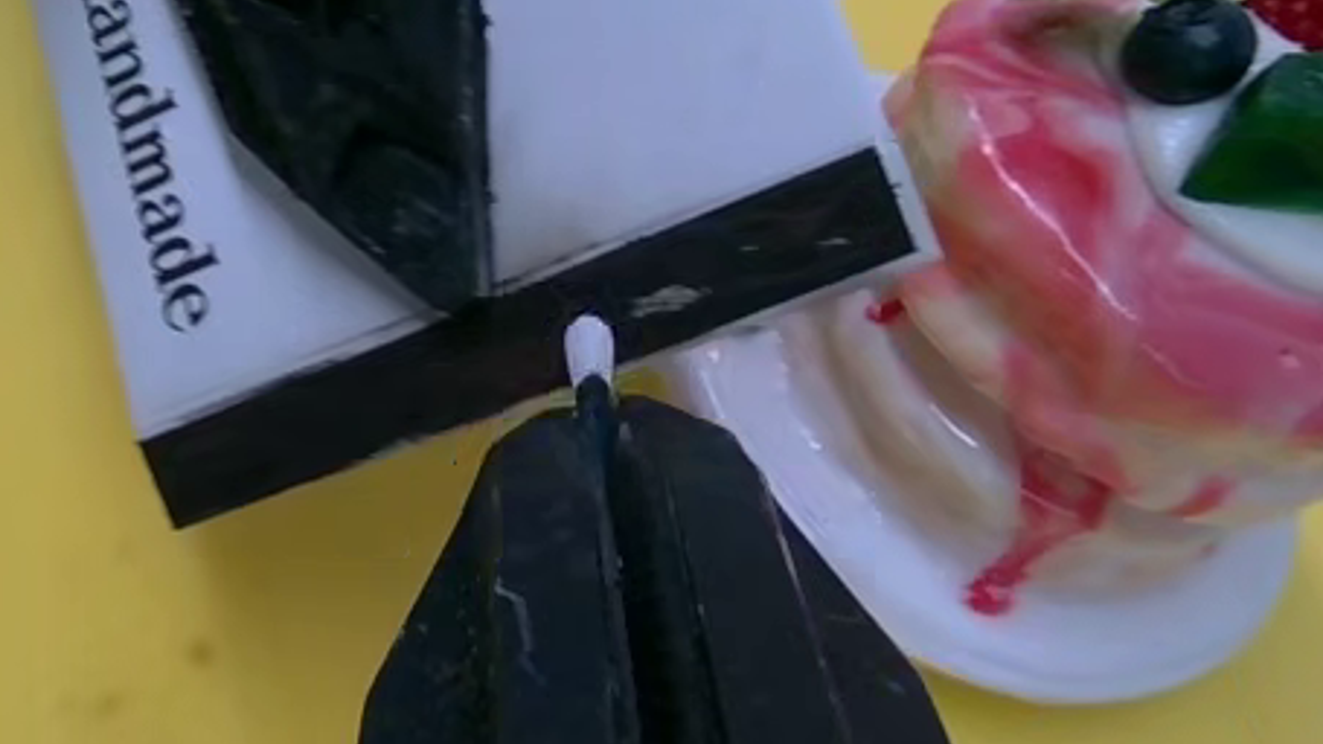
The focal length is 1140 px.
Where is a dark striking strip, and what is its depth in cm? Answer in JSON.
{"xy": [824, 225], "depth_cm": 10.9}
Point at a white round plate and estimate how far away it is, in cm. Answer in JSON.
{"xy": [1068, 646], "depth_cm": 17.2}
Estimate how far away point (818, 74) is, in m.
0.11
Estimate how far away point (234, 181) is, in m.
0.12
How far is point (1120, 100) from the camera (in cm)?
14.6
